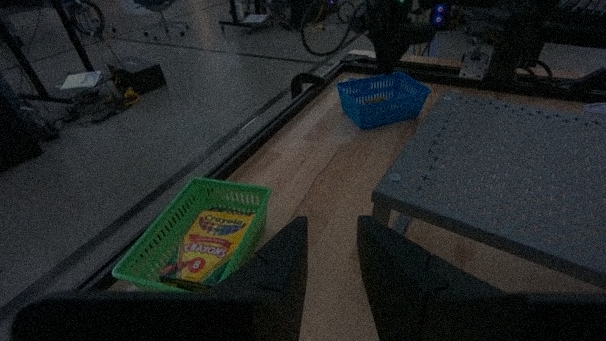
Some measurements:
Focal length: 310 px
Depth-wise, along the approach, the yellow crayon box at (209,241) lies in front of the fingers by 8.0 in.
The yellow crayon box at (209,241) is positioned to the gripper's left.
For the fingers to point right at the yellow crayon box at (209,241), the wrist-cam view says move down.
